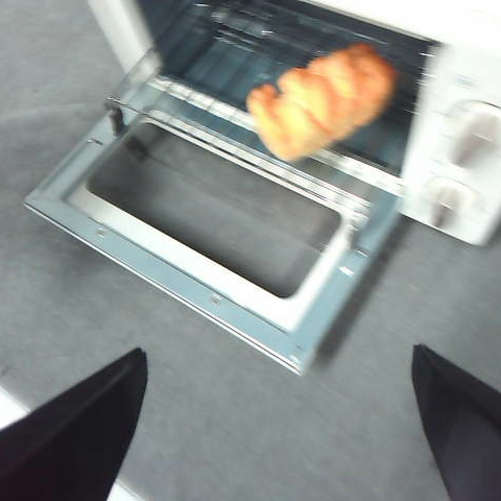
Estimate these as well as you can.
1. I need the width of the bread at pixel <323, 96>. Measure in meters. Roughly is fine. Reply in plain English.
The breadth of the bread at pixel <323, 96> is about 0.06 m.
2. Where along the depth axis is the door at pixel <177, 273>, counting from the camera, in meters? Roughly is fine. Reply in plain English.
The estimated depth of the door at pixel <177, 273> from the camera is 0.39 m.
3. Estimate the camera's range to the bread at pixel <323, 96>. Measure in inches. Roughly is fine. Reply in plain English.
The distance from the camera to the bread at pixel <323, 96> is 13 in.
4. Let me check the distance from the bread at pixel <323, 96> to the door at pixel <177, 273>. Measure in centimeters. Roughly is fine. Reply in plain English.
Going straight from the bread at pixel <323, 96> to the door at pixel <177, 273> covers 18 cm.
